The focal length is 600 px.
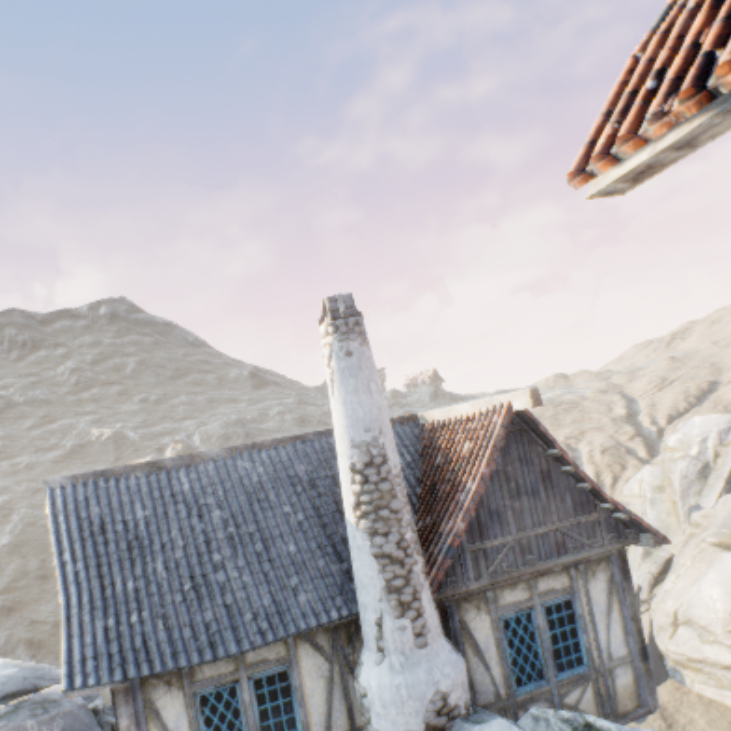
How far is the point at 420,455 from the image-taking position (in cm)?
1243

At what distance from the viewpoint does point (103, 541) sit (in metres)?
9.32

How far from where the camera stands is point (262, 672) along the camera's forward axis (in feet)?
29.4

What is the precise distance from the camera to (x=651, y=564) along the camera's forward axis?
3480cm

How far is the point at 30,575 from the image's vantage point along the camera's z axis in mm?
36172

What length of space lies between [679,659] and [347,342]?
2866 centimetres

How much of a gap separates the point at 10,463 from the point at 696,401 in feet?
210

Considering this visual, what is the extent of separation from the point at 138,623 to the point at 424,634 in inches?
170

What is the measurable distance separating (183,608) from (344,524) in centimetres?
327

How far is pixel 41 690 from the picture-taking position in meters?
9.41

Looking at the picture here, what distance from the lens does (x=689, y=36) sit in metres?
3.23

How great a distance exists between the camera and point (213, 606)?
890cm

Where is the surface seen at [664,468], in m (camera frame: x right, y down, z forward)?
(17.92, 6.59, 39.10)

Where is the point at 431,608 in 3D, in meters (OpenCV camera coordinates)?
(0.97, 3.76, 9.09)

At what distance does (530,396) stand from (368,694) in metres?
5.29

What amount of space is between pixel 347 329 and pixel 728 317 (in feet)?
266

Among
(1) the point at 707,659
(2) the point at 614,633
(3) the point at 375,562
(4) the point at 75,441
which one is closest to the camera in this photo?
(3) the point at 375,562

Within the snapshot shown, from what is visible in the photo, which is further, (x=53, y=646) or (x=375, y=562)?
(x=53, y=646)

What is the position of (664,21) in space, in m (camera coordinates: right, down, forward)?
(1.64, -1.91, 3.84)

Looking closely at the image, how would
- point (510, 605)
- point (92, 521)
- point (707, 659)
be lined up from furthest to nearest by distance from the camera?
point (707, 659) → point (510, 605) → point (92, 521)

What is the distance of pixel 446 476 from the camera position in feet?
36.2

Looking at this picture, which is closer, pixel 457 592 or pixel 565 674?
pixel 457 592

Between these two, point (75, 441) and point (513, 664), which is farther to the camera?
point (75, 441)
